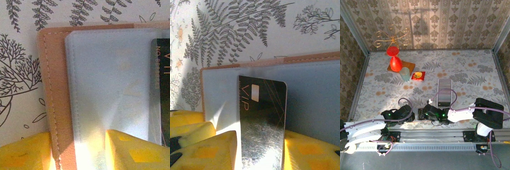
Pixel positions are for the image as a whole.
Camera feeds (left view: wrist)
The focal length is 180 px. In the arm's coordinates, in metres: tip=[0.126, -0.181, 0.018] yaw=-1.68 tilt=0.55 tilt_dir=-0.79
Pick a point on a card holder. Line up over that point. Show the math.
Card holder: at (57, 102)
Where the gripper would land: (77, 139)
Gap right in the picture ≈ -0.010 m
Gap up in the picture ≈ 0.020 m
Picture right, in the arm's axes = (cos(yaw), sin(yaw)) = (cos(-1.68), sin(-1.68)) = (-0.109, -0.994)
Picture up, in the arm's axes = (-sin(yaw), cos(yaw)) = (0.994, -0.109)
Move = gap right · picture right + gap up · picture up = -0.010 · (-0.109, -0.994) + 0.020 · (0.994, -0.109) = (0.021, 0.008) m
Target = tip + move = (0.126, -0.181) + (0.021, 0.008) = (0.147, -0.173) m
Distance to move = √(0.021² + 0.008²) = 0.022 m
Already lined up (within 0.02 m)? 0.022 ≥ 0.02, so no
